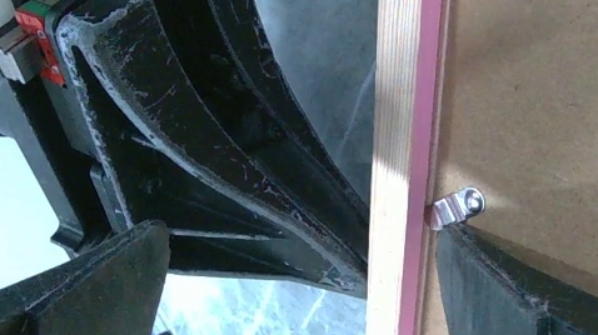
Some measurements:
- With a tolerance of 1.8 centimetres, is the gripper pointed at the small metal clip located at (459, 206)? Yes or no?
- No.
